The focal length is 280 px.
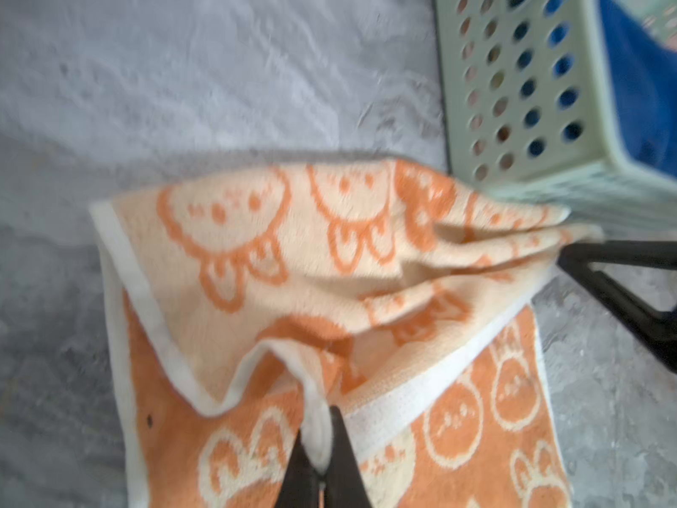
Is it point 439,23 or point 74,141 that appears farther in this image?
point 439,23

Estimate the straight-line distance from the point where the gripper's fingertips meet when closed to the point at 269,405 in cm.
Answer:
2.9

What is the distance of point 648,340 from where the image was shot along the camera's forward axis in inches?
6.87

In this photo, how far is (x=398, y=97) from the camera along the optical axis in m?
0.18

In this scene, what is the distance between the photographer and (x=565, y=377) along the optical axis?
0.24 metres

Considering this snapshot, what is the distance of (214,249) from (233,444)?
0.231 ft

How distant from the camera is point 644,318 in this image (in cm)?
18.1

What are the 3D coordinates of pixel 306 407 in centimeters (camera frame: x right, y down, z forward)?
(-1.0, 4.6, 9.0)

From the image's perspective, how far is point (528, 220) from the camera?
0.18 metres

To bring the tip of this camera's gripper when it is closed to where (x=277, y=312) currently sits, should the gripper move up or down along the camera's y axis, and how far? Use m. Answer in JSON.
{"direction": "up", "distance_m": 0.030}

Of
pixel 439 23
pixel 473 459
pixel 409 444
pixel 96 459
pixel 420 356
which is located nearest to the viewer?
pixel 96 459

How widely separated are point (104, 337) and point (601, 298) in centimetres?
26.9

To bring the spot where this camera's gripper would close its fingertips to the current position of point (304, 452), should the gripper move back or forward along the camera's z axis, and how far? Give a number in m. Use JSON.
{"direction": "back", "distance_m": 0.020}

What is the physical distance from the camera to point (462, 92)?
0.611ft

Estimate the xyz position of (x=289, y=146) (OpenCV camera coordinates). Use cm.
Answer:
(-2.5, -4.9, 14.0)

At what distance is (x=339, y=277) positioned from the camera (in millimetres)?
138

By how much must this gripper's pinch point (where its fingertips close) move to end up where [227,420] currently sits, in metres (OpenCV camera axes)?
(-0.036, 0.006, 0.012)

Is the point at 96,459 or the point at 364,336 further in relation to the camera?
the point at 364,336

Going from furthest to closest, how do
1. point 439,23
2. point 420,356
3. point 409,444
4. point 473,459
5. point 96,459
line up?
point 439,23, point 473,459, point 409,444, point 420,356, point 96,459

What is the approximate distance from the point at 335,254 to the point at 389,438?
0.08 meters

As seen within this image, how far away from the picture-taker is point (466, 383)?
17.7cm

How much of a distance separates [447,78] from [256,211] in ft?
0.53

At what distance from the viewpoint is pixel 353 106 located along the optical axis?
0.16 meters

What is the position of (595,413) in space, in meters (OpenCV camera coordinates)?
(0.222, 0.130, 0.258)

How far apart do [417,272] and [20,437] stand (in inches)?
6.63

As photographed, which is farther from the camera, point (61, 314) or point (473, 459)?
point (473, 459)

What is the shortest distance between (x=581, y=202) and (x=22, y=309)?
0.899 feet
